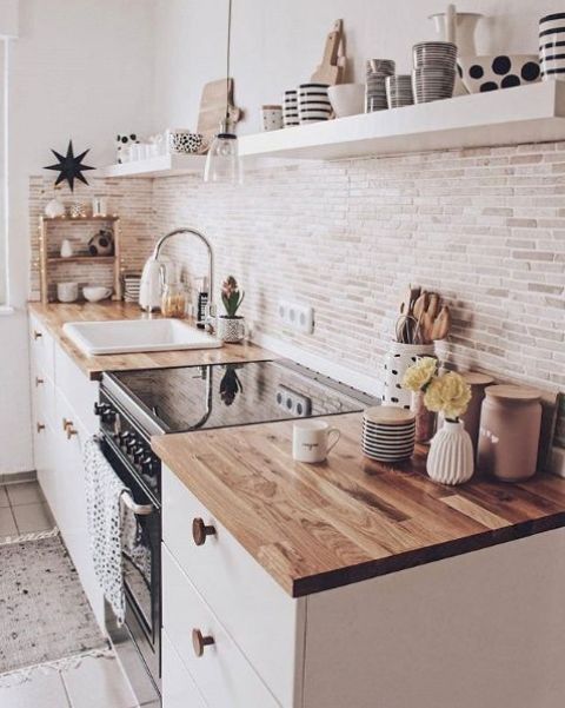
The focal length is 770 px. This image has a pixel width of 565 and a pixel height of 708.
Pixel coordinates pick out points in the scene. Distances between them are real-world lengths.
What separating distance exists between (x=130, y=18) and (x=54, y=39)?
0.42 meters

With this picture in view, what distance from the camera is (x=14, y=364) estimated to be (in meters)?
4.04

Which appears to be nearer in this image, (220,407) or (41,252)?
(220,407)

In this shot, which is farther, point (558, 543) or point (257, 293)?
point (257, 293)

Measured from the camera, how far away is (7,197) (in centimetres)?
400

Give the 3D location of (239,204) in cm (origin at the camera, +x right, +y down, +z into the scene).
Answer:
(-18, -62, 321)

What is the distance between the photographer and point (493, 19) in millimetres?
1748

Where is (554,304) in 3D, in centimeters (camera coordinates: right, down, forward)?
(58, -11, 166)

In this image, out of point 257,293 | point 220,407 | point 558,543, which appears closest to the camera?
point 558,543

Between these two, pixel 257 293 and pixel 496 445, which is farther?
pixel 257 293

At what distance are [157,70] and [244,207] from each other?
1.44 meters

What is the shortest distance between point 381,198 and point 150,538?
45.4 inches

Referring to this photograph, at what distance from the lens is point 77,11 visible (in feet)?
13.0

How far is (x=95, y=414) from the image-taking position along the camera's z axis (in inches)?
98.7

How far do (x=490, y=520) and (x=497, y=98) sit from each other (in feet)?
2.47

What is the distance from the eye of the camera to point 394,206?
2.19 metres

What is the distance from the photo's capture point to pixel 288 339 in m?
2.85

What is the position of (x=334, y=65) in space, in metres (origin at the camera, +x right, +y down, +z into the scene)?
(0.16, -0.89, 2.38)

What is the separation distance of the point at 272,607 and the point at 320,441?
48 cm

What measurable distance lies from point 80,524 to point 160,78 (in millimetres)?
2414

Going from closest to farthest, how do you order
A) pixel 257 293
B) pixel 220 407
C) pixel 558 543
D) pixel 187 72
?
pixel 558 543 < pixel 220 407 < pixel 257 293 < pixel 187 72

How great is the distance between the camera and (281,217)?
2.85m

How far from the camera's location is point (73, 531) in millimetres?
3043
